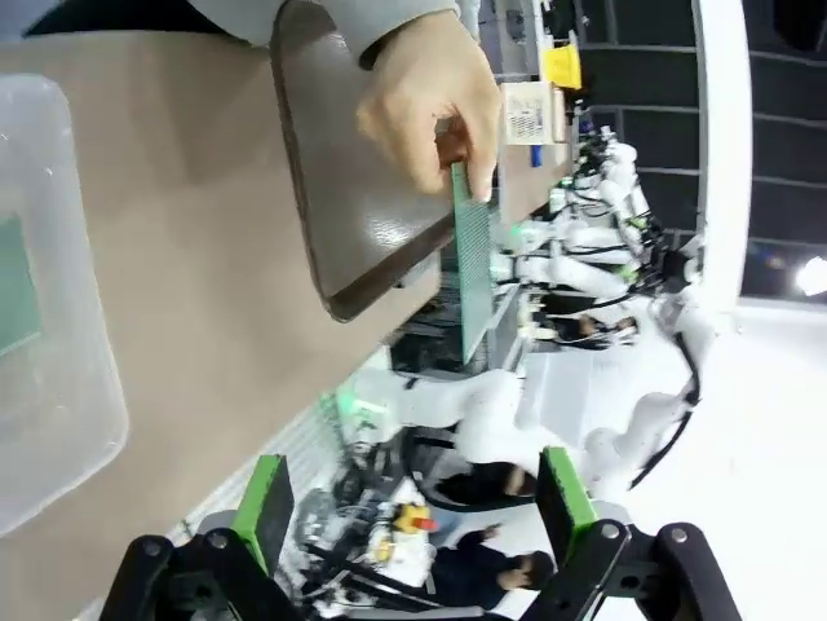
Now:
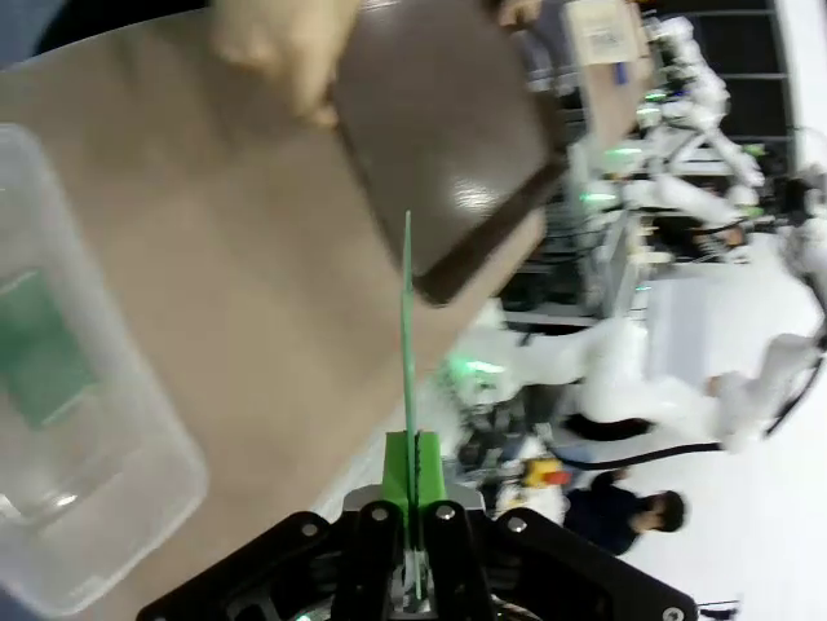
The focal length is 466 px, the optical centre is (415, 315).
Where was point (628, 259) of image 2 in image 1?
[517, 332]
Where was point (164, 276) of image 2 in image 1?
[117, 251]
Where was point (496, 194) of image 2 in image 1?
[404, 236]
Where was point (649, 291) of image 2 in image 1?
[532, 362]
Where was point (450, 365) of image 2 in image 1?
[338, 399]
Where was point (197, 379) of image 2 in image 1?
[126, 351]
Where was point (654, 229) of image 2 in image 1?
[542, 306]
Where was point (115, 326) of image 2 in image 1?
[86, 273]
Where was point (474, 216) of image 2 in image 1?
[383, 251]
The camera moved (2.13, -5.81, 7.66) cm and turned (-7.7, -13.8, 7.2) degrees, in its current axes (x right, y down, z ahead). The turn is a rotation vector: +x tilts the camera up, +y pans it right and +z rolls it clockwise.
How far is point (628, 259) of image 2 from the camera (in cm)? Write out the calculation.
Match in image 1: (517, 332)
Lens distortion: too large to triangulate
Depth by eye ~ 235.6 cm
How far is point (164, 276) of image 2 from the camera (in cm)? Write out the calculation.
Match in image 1: (117, 251)
Lens distortion: too large to triangulate
Depth by eye ~ 40.2 cm
